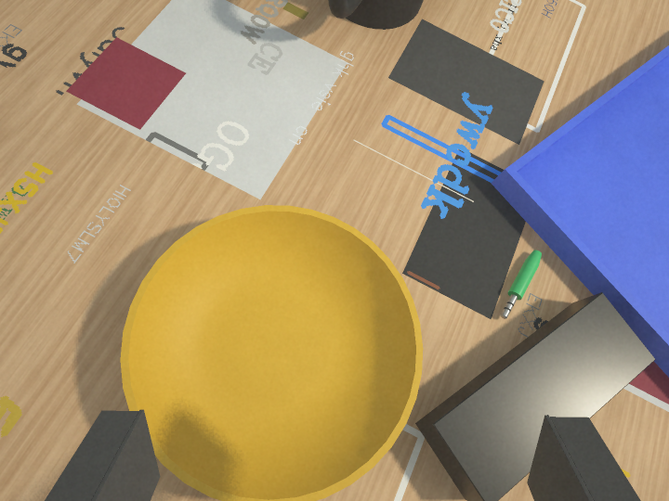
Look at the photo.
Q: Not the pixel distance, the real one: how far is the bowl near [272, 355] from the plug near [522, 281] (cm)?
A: 13.2 centimetres
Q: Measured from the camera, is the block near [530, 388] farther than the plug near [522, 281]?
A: no
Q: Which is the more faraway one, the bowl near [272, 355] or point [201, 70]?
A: point [201, 70]
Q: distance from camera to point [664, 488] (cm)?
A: 22.0 centimetres
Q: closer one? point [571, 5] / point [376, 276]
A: point [376, 276]
